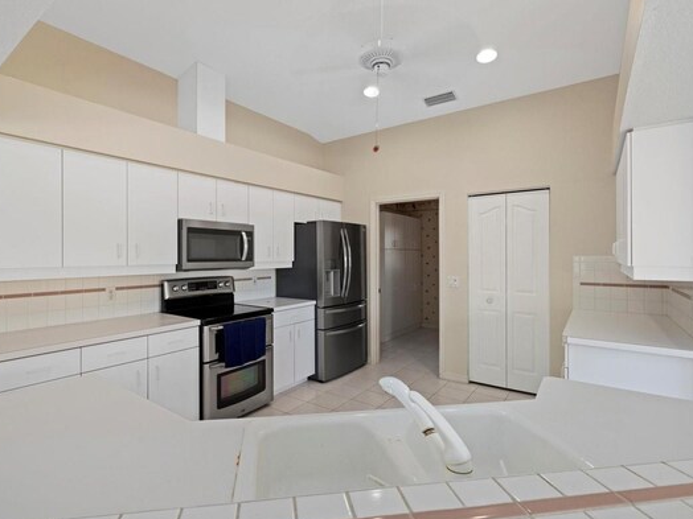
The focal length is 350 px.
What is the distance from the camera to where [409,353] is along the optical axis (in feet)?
16.7

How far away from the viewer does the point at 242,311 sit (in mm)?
3066

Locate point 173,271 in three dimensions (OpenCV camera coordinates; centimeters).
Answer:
(-147, 10, 282)

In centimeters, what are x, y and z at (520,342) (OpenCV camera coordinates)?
(172, 84, 364)

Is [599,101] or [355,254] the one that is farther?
[355,254]

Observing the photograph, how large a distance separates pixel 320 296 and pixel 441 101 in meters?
2.40

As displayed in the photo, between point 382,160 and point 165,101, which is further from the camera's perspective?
point 382,160

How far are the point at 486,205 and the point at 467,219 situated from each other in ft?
0.76

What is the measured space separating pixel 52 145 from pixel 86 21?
964 millimetres

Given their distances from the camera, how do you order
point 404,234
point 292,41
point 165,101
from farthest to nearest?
point 404,234
point 165,101
point 292,41

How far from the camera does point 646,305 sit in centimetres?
314

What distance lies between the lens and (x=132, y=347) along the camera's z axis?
223 cm

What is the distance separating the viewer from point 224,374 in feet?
9.13

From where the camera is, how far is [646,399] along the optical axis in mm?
1124

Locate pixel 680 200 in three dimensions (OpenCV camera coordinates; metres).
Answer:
(1.74, -0.31, 1.98)

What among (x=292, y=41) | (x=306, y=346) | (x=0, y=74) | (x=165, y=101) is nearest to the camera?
(x=0, y=74)

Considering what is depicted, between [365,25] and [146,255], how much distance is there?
2360 millimetres

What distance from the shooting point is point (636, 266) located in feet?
6.67

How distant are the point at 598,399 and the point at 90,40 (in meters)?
3.74

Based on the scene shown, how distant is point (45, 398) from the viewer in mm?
1043

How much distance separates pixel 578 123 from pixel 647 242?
182 centimetres

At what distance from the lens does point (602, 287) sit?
3.30 metres

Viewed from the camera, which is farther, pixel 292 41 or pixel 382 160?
pixel 382 160
